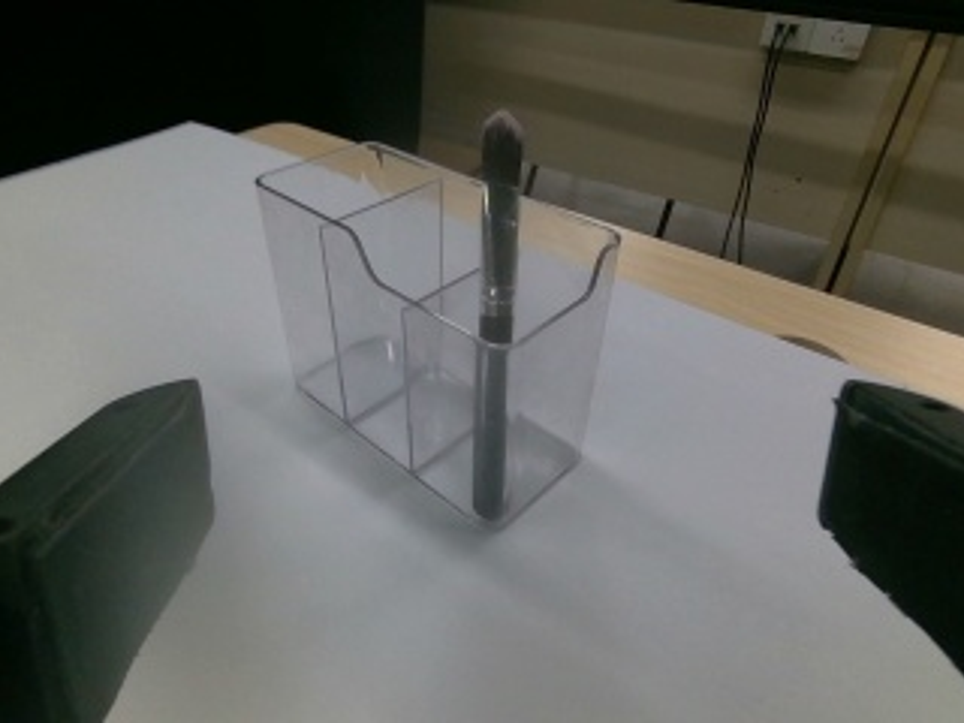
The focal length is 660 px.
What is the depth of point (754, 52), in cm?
122.3
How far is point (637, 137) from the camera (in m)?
1.437
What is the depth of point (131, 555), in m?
0.067
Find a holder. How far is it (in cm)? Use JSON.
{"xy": [435, 323], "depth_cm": 20.1}
